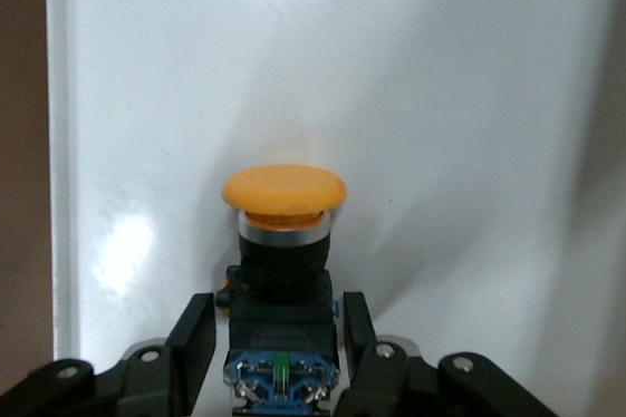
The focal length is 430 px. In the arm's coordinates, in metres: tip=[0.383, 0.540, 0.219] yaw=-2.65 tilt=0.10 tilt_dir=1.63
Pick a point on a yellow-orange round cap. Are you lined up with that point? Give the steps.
Yellow-orange round cap: at (282, 192)
Going straight down, the gripper lands at: (277, 313)
Error right in the image ≈ 0.005 m
Error up in the image ≈ 0.051 m
Image right, in the arm's axes = (cos(yaw), sin(yaw)) = (cos(-2.65), sin(-2.65)) = (-0.882, -0.472)
Image up, in the arm's axes = (-sin(yaw), cos(yaw)) = (0.472, -0.882)
Move = error right × image right + error up × image up = 0.005 × (-0.882, -0.472) + 0.051 × (0.472, -0.882) = (0.020, -0.047) m
Goal = tip + move = (0.383, 0.540) + (0.020, -0.047) = (0.403, 0.493) m
Distance to move = √(0.020² + (-0.047)²) = 0.051 m
Lined up (within 0.02 m)? 0.051 ≥ 0.02, so no
